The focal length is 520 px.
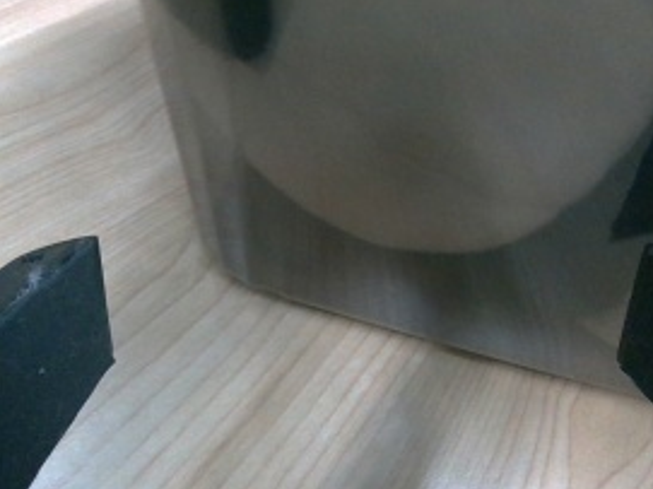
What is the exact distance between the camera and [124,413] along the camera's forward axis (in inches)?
5.22

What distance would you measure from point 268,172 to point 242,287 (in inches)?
1.94

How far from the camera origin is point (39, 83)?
195 mm

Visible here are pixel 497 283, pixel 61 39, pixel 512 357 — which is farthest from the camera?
pixel 61 39

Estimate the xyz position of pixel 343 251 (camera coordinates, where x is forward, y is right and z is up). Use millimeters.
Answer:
(135, 4, -2)

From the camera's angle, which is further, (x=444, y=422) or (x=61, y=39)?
(x=61, y=39)

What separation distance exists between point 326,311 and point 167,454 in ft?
0.190

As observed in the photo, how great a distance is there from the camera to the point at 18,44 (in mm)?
205

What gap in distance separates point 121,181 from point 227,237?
0.056 metres

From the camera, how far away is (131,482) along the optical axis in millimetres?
124

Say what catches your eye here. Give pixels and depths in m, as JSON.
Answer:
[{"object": "box wall", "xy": [430, 121], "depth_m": 0.101}]

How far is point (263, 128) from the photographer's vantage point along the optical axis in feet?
0.367

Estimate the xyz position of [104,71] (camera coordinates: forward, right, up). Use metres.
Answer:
(0.203, -0.087, 0.068)

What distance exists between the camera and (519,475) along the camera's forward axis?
138 millimetres

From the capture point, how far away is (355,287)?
5.68 inches

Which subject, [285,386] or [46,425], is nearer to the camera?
[46,425]

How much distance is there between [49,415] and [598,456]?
13.8 centimetres

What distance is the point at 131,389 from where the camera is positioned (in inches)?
5.36
